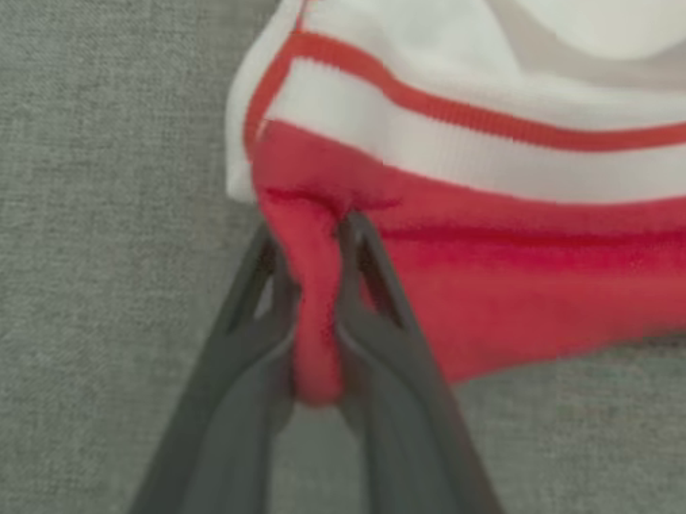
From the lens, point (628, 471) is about 13.6 cm away.
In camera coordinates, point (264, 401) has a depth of 7.3 cm.
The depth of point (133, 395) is 13.1 cm.
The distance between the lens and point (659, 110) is 12.1 cm.
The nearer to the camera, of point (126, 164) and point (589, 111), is point (589, 111).
